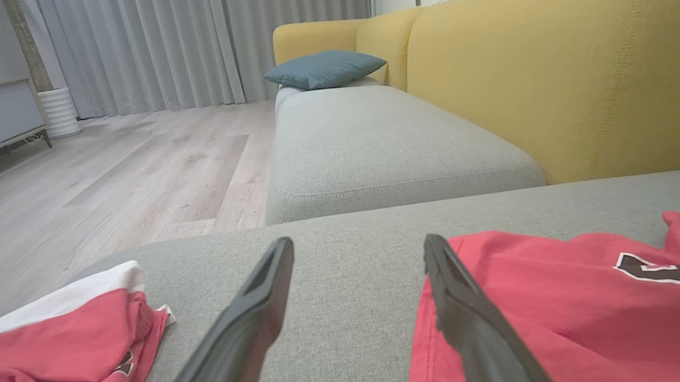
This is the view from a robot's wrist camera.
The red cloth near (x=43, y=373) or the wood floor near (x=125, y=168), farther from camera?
the wood floor
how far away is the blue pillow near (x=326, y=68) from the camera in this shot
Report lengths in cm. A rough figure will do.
166 cm
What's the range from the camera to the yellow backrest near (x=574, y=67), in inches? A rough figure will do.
24 in
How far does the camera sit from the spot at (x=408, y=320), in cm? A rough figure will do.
25 cm
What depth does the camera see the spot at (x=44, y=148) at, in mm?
2496 mm
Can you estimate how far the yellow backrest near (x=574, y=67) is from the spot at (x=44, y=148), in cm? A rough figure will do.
322 cm
